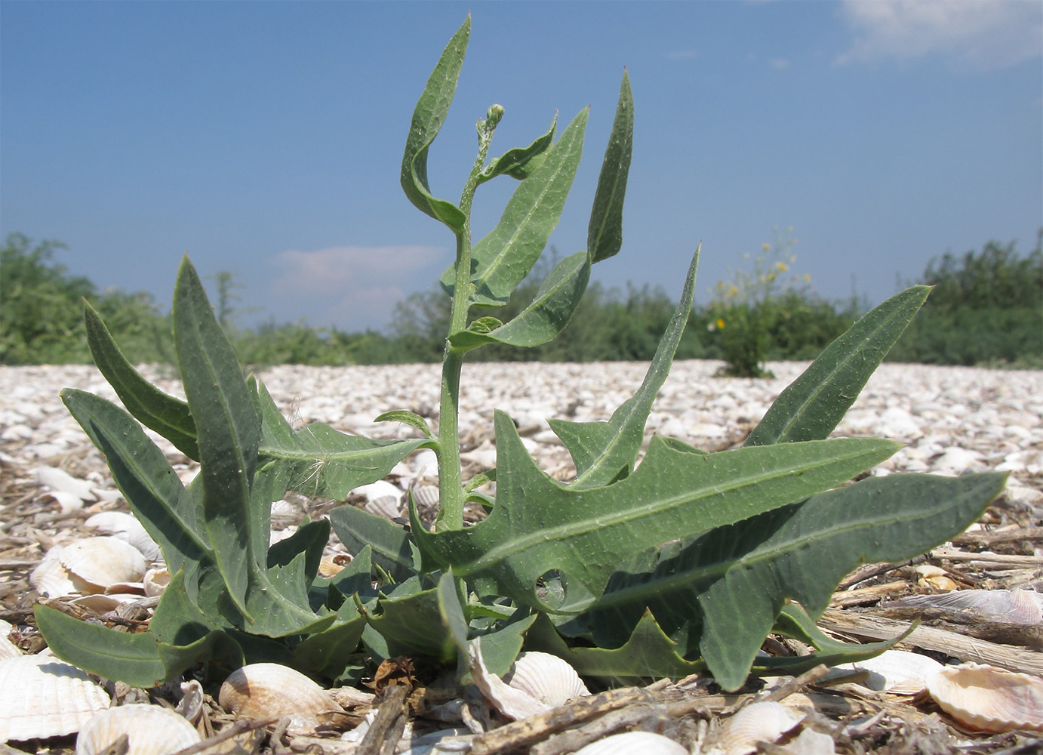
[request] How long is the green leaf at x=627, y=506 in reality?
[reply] Probably 3.8 in.
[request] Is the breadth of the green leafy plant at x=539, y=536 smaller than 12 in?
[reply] yes
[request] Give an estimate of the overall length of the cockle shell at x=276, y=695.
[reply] It's about 1.0 in long.
